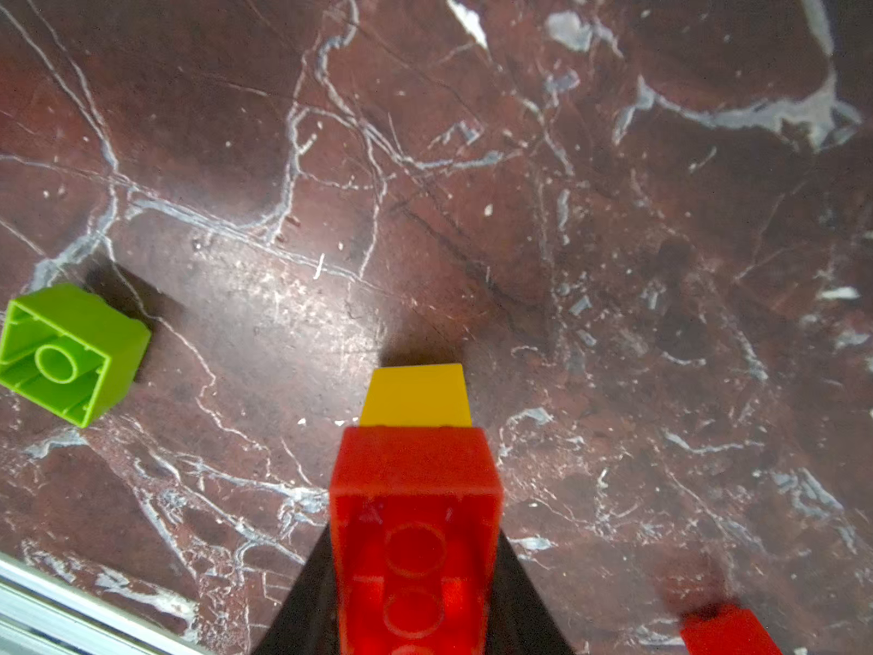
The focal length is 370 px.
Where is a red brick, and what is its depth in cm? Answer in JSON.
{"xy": [417, 538], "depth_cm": 7.2}
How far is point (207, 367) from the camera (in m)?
0.14
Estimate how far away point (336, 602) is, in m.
0.08
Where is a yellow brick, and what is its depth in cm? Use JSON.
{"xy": [417, 398], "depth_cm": 11.2}
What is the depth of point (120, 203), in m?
0.12
